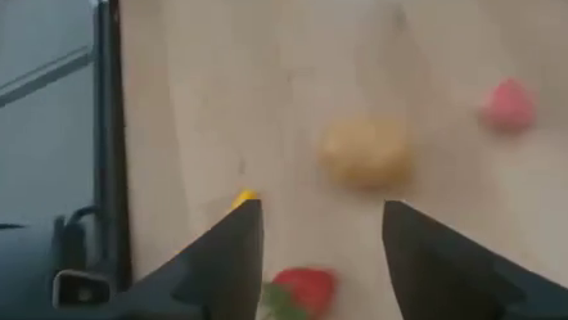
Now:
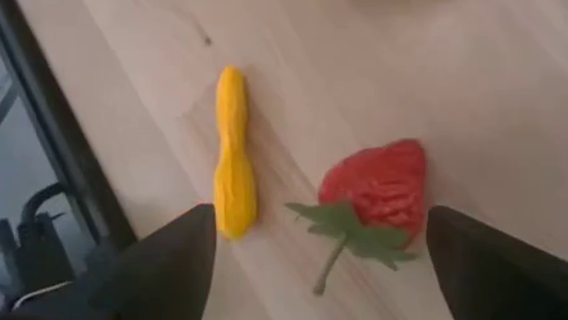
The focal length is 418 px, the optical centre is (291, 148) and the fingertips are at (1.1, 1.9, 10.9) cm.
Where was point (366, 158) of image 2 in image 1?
[303, 273]
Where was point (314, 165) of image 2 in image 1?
[275, 263]
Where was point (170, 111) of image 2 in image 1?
[198, 197]
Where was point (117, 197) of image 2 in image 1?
[130, 234]
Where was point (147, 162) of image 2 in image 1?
[165, 221]
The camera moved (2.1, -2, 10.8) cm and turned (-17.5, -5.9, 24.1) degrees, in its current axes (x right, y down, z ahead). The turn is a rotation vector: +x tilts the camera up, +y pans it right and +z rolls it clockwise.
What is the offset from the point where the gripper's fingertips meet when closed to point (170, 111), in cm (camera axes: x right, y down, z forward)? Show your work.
Match in image 1: (198, 197)
Lens distortion: small
Corrected for the turn = (198, 197) rotated by (17.5, 5.9, -24.1) degrees = (243, 97)
Parallax in x = 243 − 170 = 73 px
Pixels from centre = 243 − 291 = -48 px
Depth = (focal length × move right − pixels from centre × move ahead) / parallax = (418 × 2.1 − (-48) × 10.8) / 73 = (877.8 − (-518.4)) / 73 = 1396.2 / 73 = 19.1 cm
Right of the camera = (x − centre x) × depth / focal length = (170 − 291) × 19.1 / 418 = -5.5 cm
Down from the camera = (y − centre y) × depth / focal length = (111 − 148) × 19.1 / 418 = -1.7 cm
From the fingertips = (right, down, depth) − fingertips = (-5.5, -1.7, 19.1) − (1.1, 1.9, 10.9) = (-6.6, -3.6, 8.2) cm
Between the fingers? no
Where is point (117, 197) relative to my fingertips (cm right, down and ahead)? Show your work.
Match in image 1: (130, 234)
Lens distortion: small
Corrected for the turn = (130, 234) rotated by (17.5, 5.9, -24.1) degrees = (201, 154)
Parallax in x = 201 − 117 = 84 px
Pixels from centre = 201 − 291 = -90 px
Depth = (focal length × move right − pixels from centre × move ahead) / parallax = (418 × 2.1 − (-90) × 10.8) / 84 = (877.8 − (-972)) / 84 = 1849.8 / 84 = 22.0 cm
Right of the camera = (x − centre x) × depth / focal length = (117 − 291) × 22.0 / 418 = -9.2 cm
Down from the camera = (y − centre y) × depth / focal length = (197 − 148) × 22.0 / 418 = 2.6 cm
From the fingertips = (right, down, depth) − fingertips = (-9.2, 2.6, 22.0) − (1.1, 1.9, 10.9) = (-10.3, 0.7, 11.1) cm
Between the fingers? no
